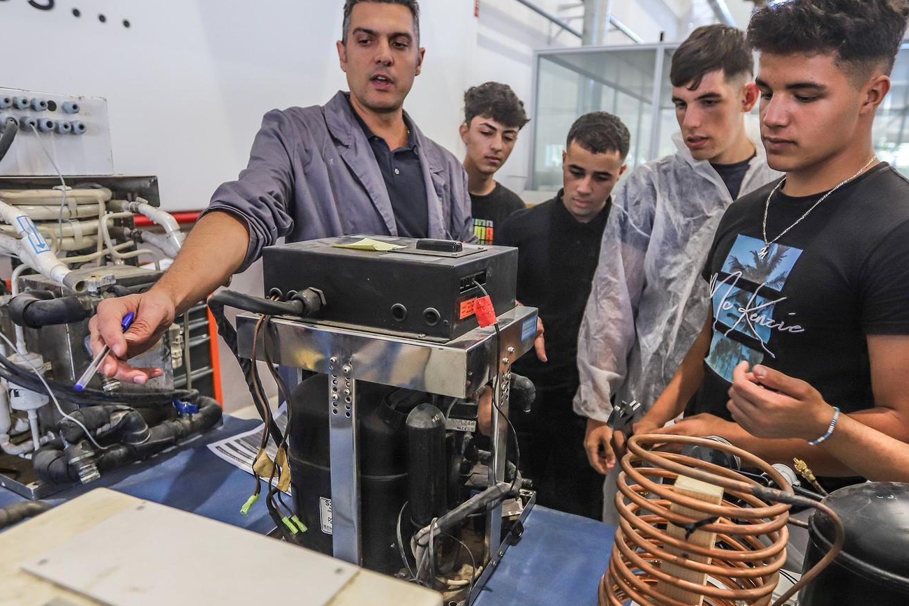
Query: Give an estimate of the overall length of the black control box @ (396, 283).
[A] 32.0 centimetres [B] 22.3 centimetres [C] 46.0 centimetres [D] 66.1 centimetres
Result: A
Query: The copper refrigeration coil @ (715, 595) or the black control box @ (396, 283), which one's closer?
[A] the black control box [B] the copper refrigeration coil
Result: B
